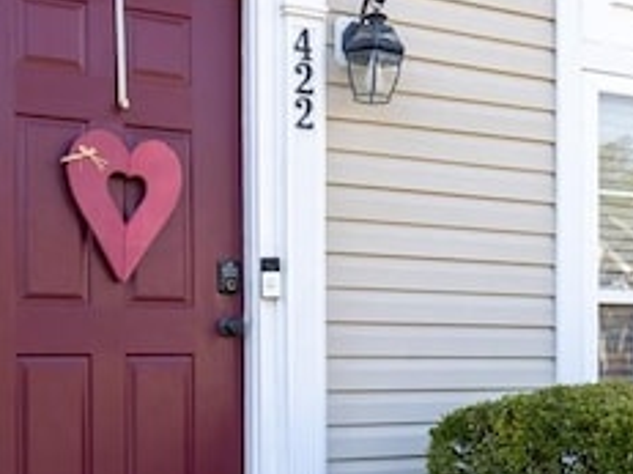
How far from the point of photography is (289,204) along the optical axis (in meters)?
3.30

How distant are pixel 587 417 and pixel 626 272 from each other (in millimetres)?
1532

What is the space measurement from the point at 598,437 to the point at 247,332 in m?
1.15

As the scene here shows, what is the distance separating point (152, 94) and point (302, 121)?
1.55 ft

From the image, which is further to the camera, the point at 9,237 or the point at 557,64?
the point at 557,64

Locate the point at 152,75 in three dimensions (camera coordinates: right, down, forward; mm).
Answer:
(-496, -480, 3246)

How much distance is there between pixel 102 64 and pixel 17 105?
29 cm

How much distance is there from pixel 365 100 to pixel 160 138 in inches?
27.4

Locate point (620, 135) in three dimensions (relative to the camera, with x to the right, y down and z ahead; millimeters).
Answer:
(1169, -381, 4152)

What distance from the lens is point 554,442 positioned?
2734mm

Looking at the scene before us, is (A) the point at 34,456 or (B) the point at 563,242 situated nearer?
(A) the point at 34,456

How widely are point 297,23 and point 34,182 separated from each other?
97 centimetres

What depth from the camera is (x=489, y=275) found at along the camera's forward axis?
3757mm

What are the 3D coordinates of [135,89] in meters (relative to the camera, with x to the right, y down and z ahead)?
(-0.54, -0.43, 3.21)

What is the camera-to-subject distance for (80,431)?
3.03 metres

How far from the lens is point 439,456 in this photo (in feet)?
10.3

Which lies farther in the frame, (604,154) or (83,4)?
(604,154)

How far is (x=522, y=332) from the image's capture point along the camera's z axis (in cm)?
381

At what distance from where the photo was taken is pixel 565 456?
2.70 metres

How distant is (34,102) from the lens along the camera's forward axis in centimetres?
307

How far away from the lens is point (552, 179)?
154 inches
